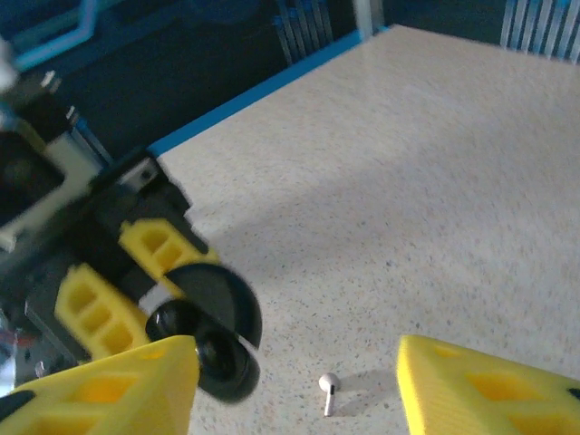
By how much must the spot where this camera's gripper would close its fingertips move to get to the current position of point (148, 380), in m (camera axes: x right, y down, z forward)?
(-0.029, -0.004, -0.026)

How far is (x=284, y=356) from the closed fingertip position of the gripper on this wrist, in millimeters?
255

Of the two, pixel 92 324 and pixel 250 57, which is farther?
pixel 250 57

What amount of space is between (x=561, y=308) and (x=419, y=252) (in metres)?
0.126

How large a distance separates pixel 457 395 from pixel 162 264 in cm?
12.1

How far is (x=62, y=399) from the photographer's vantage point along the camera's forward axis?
62mm

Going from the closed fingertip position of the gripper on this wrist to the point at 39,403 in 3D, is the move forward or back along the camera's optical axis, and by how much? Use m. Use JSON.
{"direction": "back", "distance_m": 0.033}

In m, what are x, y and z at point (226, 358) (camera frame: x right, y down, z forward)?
(-0.021, 0.045, 0.116)

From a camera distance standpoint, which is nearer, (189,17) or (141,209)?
(141,209)

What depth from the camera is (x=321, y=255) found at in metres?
0.399

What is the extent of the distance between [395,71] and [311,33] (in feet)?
0.811

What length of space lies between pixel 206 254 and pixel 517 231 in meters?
0.330

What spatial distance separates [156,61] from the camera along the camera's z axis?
0.649 meters

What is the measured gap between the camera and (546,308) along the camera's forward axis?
29.6 centimetres

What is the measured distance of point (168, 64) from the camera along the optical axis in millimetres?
662

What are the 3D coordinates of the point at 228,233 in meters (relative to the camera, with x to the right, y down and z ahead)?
(-0.082, 0.016, 0.465)

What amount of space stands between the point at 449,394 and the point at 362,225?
13.93 inches

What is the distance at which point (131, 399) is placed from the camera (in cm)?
6.1

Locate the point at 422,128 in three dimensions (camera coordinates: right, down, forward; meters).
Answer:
(0.186, -0.132, 0.500)

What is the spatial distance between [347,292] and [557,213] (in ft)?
0.739

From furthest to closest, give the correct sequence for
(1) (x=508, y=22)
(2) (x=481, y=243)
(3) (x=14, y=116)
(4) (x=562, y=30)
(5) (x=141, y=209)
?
1. (1) (x=508, y=22)
2. (4) (x=562, y=30)
3. (2) (x=481, y=243)
4. (5) (x=141, y=209)
5. (3) (x=14, y=116)

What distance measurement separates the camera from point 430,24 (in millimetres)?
690

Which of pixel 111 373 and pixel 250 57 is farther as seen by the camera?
pixel 250 57

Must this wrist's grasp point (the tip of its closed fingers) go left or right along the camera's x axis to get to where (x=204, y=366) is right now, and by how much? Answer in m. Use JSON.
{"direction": "left", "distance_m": 0.031}

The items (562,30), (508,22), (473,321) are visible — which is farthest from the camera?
(508,22)

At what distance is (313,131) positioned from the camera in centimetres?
57.0

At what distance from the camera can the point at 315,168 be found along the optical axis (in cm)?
50.6
